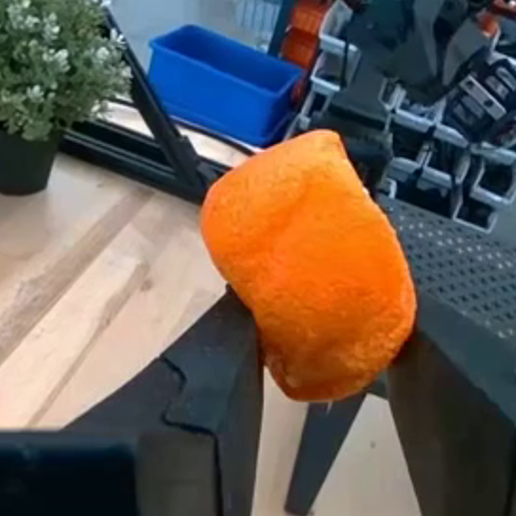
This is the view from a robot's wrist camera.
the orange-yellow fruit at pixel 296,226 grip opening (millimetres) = 24
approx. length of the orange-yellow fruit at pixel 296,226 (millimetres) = 37
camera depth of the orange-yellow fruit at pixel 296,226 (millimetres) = 87
